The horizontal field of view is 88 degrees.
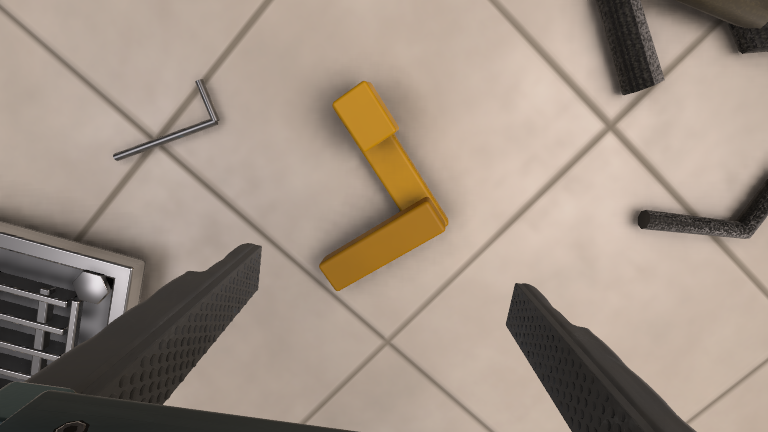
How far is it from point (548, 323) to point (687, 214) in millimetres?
351

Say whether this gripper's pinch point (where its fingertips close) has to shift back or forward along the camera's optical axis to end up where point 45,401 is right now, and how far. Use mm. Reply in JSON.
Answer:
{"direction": "back", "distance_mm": 137}

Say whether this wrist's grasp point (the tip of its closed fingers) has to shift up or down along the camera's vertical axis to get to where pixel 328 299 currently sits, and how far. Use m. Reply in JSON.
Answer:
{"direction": "down", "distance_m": 0.055}

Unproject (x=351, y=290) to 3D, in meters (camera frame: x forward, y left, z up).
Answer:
(0.432, 0.035, -0.080)

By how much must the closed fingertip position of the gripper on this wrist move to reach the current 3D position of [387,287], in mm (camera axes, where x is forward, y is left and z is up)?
(226, -3, -41)

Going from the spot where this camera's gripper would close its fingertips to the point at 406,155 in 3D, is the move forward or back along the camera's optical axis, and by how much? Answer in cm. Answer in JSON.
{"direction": "forward", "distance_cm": 17.8}

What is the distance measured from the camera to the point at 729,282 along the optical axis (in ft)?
1.393

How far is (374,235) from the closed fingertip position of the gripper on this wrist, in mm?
180

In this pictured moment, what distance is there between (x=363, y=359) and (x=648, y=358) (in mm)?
317

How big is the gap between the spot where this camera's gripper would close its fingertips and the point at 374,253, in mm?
184

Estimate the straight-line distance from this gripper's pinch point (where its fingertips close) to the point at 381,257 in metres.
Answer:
0.184

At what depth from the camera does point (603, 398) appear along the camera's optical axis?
119mm

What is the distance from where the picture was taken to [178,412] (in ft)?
0.229

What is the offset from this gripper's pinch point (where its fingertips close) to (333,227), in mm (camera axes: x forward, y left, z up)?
(213, 54, 24)

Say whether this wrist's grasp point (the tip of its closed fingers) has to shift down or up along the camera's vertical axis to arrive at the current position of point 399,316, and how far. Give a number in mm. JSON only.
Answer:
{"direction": "down", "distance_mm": 74}

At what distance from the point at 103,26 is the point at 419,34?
300 mm

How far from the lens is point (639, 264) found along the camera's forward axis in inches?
16.61

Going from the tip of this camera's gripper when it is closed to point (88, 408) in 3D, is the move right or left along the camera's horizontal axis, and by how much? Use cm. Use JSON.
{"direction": "left", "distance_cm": 5.1}

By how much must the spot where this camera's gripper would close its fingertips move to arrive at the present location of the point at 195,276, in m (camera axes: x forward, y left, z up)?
(-0.054, 0.072, 0.013)

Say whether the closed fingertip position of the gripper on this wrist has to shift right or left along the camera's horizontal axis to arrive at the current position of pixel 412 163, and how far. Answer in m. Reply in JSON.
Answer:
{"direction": "right", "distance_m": 0.027}
